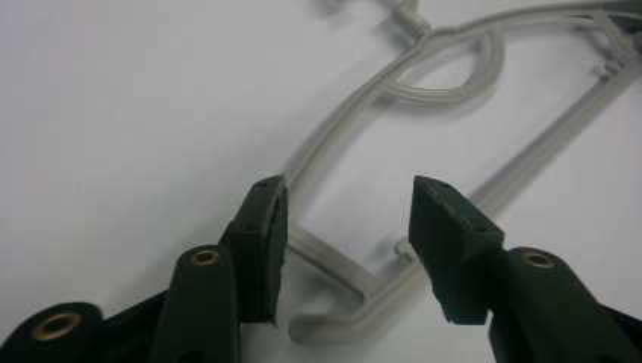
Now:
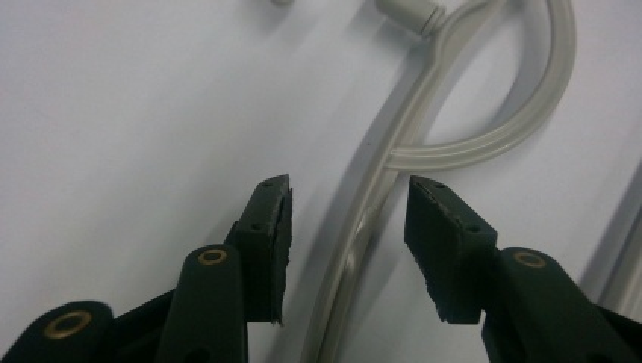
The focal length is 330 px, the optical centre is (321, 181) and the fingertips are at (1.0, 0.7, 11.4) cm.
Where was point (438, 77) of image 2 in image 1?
[416, 56]
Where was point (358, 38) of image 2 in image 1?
[376, 36]
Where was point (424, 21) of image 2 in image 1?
[417, 29]
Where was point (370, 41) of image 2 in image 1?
[383, 40]
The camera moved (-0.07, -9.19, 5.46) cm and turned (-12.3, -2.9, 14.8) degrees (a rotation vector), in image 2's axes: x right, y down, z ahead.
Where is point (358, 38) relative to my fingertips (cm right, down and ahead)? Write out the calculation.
Same point in image 1: (376, 36)
Lens distortion: small
With the camera's turn undone = (376, 36) rotated by (12.3, 2.9, -14.8) degrees = (347, -73)
Shift in y = -73 − 38 = -111 px
Pixels from centre = -73 − 181 = -254 px
Depth = (focal length × move down − pixels from centre × move ahead) / shift = (330 × (-9.19) − (-254) × 5.46) / (-111) = (-3032.7 − (-1386.84)) / (-111) = -1645.86 / (-111) = 14.8 cm
Right of the camera = (x − centre x) × depth / focal length = (358 − 321) × 14.8 / 330 = 1.7 cm
Down from the camera = (y − centre y) × depth / focal length = (38 − 181) × 14.8 / 330 = -6.4 cm
From the fingertips = (right, down, depth) − fingertips = (1.7, -6.4, 14.8) − (1.0, 0.7, 11.4) = (0.7, -7.1, 3.4) cm
Between the fingers? no
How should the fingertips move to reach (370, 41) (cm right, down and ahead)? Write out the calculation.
Same point in image 1: (383, 40)
Lens distortion: small
With the camera's turn undone = (383, 40) rotated by (12.3, 2.9, -14.8) degrees = (356, -71)
Shift in y = -71 − 41 = -112 px
Pixels from centre = -71 − 181 = -252 px
Depth = (focal length × move down − pixels from centre × move ahead) / shift = (330 × (-9.19) − (-252) × 5.46) / (-112) = (-3032.7 − (-1375.92)) / (-112) = -1656.78 / (-112) = 14.8 cm
Right of the camera = (x − centre x) × depth / focal length = (370 − 321) × 14.8 / 330 = 2.2 cm
Down from the camera = (y − centre y) × depth / focal length = (41 − 181) × 14.8 / 330 = -6.3 cm
From the fingertips = (right, down, depth) − fingertips = (2.2, -6.3, 14.8) − (1.0, 0.7, 11.4) = (1.2, -7.0, 3.4) cm
Between the fingers? no
